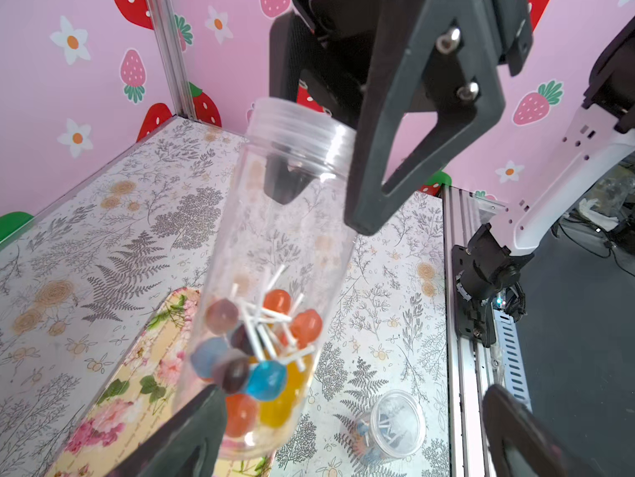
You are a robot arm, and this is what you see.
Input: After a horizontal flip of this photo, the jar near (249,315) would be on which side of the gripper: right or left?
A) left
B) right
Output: B
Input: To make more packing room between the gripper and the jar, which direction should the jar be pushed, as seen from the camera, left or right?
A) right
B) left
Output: B
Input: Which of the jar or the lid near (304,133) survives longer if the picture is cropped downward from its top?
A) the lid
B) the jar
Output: B
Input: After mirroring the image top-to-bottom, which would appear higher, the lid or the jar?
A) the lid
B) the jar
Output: B
